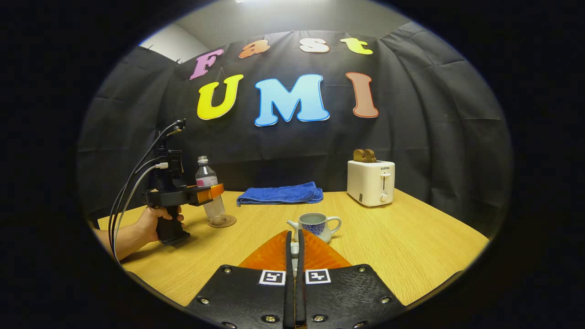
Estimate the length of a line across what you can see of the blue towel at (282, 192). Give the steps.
Physical size ~ 34.3 cm
Endpoints: (241, 195), (322, 191)
Size in pixels = sqrt((322 - 241)**2 + (195 - 191)**2) = 81 px
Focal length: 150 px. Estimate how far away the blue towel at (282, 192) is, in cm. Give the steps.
Depth = focal length * physical size / size in pixels = 150 * 34.3 / 81 = 63.5 cm
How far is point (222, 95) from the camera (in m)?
0.65
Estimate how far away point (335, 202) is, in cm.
53.2
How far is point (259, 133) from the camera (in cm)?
66.5
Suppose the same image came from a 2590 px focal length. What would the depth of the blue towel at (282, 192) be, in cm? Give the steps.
Depth = focal length * physical size / size in pixels = 2590 * 34.3 / 81 = 1096.8 cm
